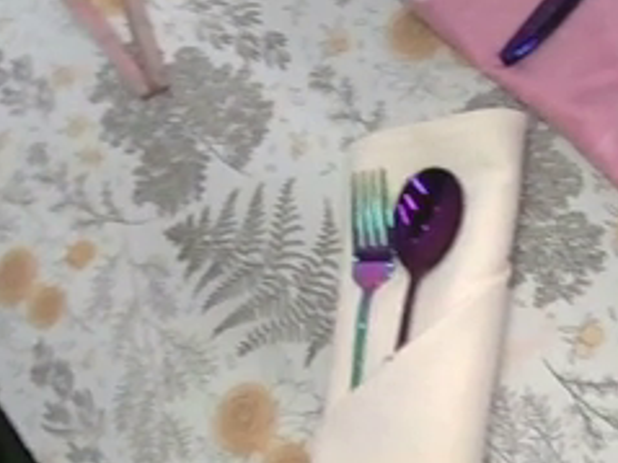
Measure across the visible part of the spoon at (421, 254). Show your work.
Actual size ≈ 8.8 cm
Edges: (405, 341), (437, 168)
Size in the image = √((437 - 405)² + (341 - 168)²) = 176 px
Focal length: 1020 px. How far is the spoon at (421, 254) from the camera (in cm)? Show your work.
Depth = focal length × actual size / size in the image = 1020 × 8.8 / 176 = 51.0 cm
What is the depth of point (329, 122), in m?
0.576
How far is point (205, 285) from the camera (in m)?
0.581
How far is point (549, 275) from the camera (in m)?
0.496
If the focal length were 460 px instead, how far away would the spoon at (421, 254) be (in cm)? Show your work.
Depth = focal length × actual size / size in the image = 460 × 8.8 / 176 = 23.0 cm
